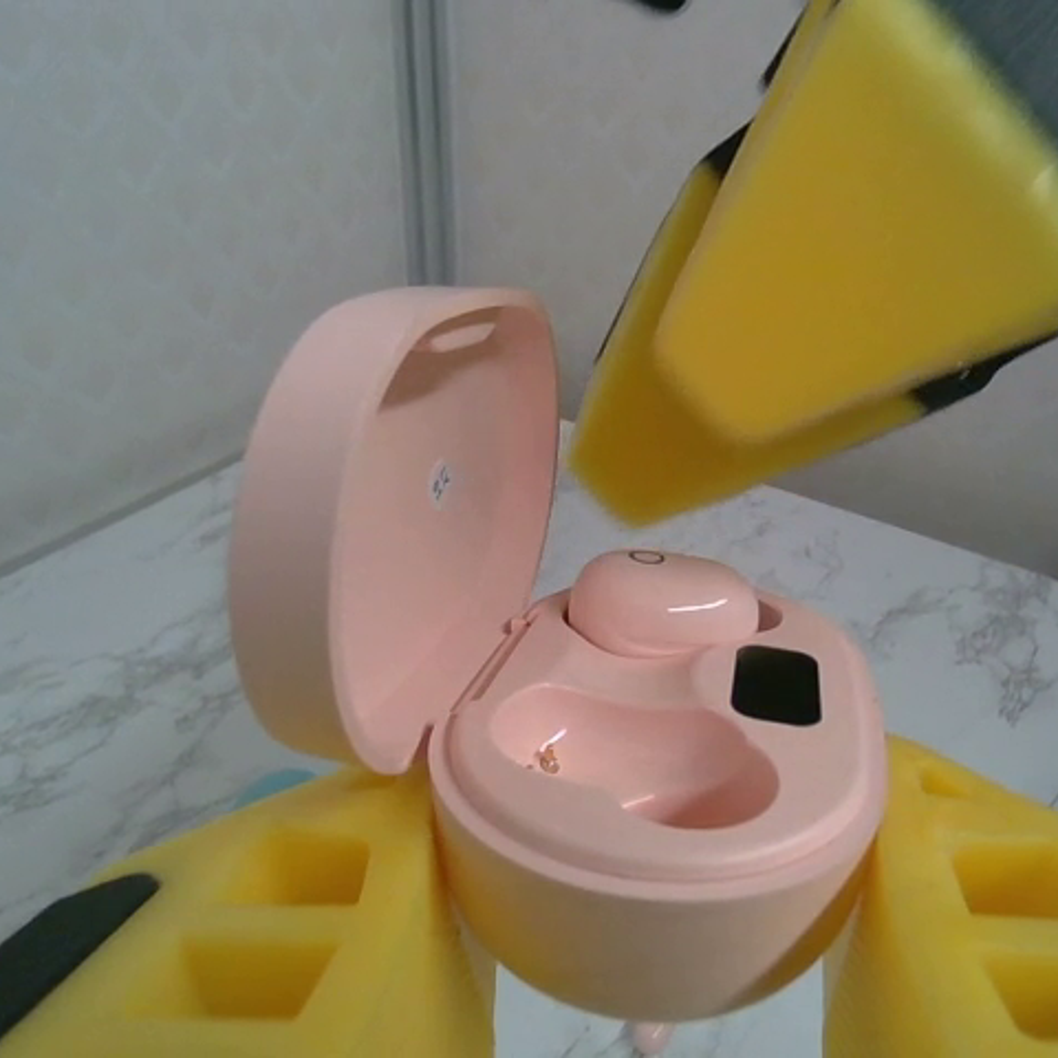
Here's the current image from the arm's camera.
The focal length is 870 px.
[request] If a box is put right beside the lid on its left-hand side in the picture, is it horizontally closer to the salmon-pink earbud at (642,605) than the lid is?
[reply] no
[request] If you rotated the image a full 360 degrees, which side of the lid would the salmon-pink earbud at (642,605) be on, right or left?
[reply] right
